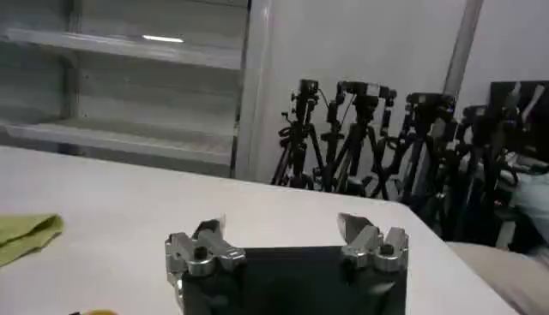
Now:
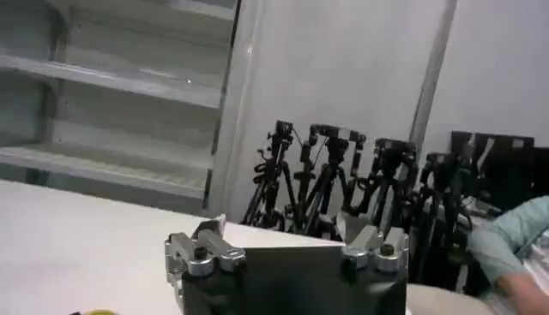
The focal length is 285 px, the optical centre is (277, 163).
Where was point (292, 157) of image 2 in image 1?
[319, 117]
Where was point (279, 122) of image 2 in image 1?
[303, 81]
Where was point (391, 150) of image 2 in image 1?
[425, 104]
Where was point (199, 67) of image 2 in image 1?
[215, 29]
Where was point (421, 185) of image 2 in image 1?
[457, 142]
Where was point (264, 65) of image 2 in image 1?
[283, 22]
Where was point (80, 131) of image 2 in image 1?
[103, 105]
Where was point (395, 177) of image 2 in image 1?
[429, 134]
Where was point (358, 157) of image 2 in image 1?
[387, 115]
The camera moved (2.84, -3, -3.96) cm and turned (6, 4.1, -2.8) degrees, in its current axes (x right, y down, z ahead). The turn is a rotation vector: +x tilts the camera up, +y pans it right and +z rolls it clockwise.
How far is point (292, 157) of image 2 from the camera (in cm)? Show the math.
Same point in image 1: (319, 117)
Lens distortion: small
Corrected for the turn = (319, 117) rotated by (-6, -4.1, 2.8) degrees = (299, 149)
Parallax in y = 149 - 157 = -8 px, too small to triangulate
Depth ≈ 163.8 cm
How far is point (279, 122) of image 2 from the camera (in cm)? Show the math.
Same point in image 1: (303, 81)
Lens distortion: small
Corrected for the turn = (303, 81) rotated by (-6, -4.1, 2.8) degrees = (285, 114)
Parallax in y = 114 - 122 = -8 px, too small to triangulate
Depth ≈ 117.6 cm
